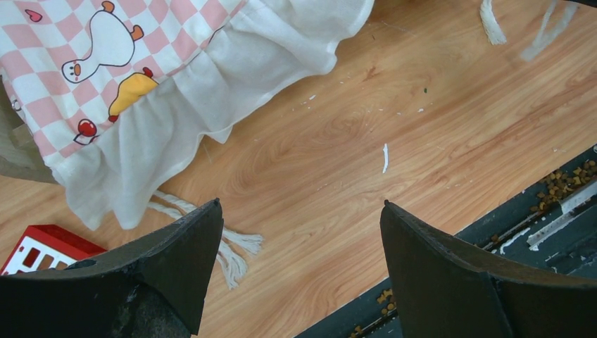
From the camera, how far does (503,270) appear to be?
0.071 m

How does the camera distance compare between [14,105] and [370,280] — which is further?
[370,280]

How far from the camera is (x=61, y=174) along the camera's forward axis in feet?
0.669

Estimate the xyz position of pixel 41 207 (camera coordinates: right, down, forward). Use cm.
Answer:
(-27.4, 3.8, 31.4)

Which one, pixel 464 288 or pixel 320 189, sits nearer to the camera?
pixel 464 288

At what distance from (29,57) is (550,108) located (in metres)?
0.500

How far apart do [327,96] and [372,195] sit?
12.2 cm

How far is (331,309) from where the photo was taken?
0.314m

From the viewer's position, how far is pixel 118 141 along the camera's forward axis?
0.222 metres

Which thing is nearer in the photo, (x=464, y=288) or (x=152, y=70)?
(x=464, y=288)

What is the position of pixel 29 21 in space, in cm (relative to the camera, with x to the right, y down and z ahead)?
(-18.8, -10.3, 20.7)

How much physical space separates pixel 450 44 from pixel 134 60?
340 mm

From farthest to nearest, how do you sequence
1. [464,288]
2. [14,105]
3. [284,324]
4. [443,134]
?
1. [443,134]
2. [284,324]
3. [14,105]
4. [464,288]

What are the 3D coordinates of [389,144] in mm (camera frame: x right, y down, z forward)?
(96, -30, 341)

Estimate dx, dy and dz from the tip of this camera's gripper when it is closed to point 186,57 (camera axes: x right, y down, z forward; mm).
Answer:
(-81, -98, 64)

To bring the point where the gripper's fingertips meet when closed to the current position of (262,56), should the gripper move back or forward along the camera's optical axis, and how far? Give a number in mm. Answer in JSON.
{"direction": "forward", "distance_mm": 93}

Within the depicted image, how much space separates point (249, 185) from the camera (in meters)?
0.328

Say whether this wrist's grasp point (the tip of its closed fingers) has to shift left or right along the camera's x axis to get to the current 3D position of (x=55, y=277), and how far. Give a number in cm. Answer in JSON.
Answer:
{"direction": "left", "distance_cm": 4.6}

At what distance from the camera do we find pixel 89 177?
22.0 centimetres

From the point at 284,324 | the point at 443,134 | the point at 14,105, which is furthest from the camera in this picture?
the point at 443,134

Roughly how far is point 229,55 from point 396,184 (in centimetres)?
21.6

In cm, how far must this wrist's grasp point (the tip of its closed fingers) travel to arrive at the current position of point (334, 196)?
18.5

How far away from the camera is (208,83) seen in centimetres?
23.2

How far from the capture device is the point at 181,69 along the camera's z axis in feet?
0.715

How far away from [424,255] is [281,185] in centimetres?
24.3

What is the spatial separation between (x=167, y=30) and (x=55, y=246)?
0.227 m

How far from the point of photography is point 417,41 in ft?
1.184
